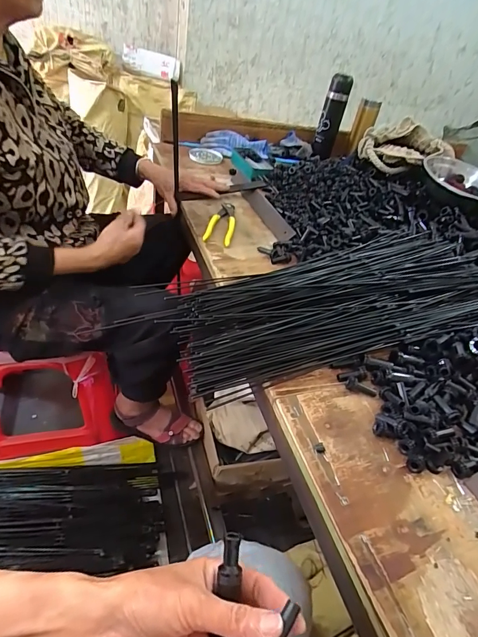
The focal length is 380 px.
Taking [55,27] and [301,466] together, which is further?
[55,27]

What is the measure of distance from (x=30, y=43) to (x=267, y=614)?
2.255 meters

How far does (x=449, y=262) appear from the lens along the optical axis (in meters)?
0.675

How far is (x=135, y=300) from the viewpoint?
69.5 cm

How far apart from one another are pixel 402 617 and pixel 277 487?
2.420 feet

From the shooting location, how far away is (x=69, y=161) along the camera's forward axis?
71.5 cm

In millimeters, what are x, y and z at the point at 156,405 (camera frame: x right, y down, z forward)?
(-203, 215, 941)

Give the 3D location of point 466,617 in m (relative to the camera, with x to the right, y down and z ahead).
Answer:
(0.191, 0.251, 0.319)

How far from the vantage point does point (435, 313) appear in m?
0.588

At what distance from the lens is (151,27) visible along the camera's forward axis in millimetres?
2319

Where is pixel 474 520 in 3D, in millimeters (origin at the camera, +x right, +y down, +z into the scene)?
(238, 204, 384)

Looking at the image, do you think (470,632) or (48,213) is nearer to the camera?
(470,632)

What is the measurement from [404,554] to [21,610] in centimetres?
31.3

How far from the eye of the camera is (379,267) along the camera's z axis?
63.9 cm

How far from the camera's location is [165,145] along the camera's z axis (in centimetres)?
102.9

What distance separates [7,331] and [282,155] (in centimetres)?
86.9

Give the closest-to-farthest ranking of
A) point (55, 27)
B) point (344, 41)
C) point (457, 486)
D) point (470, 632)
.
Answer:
point (470, 632), point (457, 486), point (55, 27), point (344, 41)

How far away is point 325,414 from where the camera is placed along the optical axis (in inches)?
17.94

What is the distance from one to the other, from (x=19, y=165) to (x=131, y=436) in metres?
0.754

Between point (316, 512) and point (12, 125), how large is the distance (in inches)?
27.10

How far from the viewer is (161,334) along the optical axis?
2.236 feet

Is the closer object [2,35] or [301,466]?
[301,466]

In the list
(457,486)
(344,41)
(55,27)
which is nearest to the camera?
(457,486)
